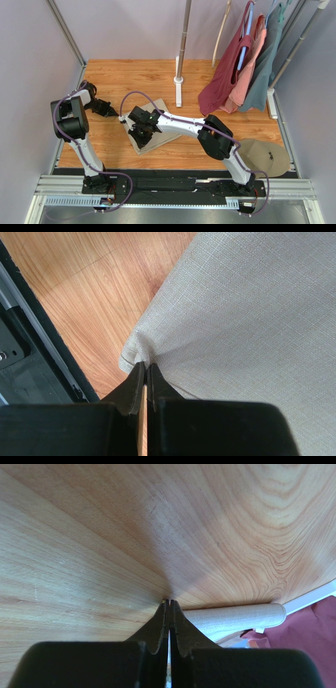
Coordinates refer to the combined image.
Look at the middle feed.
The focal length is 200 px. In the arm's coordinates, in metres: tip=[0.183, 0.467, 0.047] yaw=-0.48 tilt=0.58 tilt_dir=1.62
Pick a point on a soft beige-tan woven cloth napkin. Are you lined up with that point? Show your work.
Soft beige-tan woven cloth napkin: pixel (252, 325)
Where the gripper would land: (155, 351)
Error right in the picture ≈ 0.071 m
Error up in the picture ≈ 0.031 m
Picture right, in the arm's axes = (cos(yaw), sin(yaw)) = (cos(-0.48), sin(-0.48)) = (0.887, -0.462)
Picture up, in the arm's axes = (-sin(yaw), cos(yaw)) = (0.462, 0.887)
Move = error right × picture right + error up × picture up = 0.071 × (0.887, -0.462) + 0.031 × (0.462, 0.887) = (0.077, -0.005) m
Target = tip + move = (0.183, 0.467) + (0.077, -0.005) = (0.260, 0.462) m
Distance to move = √(0.077² + (-0.005)²) = 0.077 m
Lined up (within 0.02 m)? 0.077 ≥ 0.02, so no
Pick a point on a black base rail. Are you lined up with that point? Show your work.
Black base rail: pixel (18, 348)
Where the gripper would land: (155, 351)
Error right in the picture ≈ -0.155 m
Error up in the picture ≈ -0.014 m
Picture right, in the arm's axes = (cos(yaw), sin(yaw)) = (cos(-0.48), sin(-0.48)) = (0.887, -0.462)
Picture up, in the arm's axes = (-sin(yaw), cos(yaw)) = (0.462, 0.887)
Move = error right × picture right + error up × picture up = -0.155 × (0.887, -0.462) + (-0.014) × (0.462, 0.887) = (-0.144, 0.059) m
Target = tip + move = (0.183, 0.467) + (-0.144, 0.059) = (0.039, 0.526) m
Distance to move = √((-0.144)² + 0.059²) = 0.156 m
Lined up (within 0.02 m)? 0.156 ≥ 0.02, so no
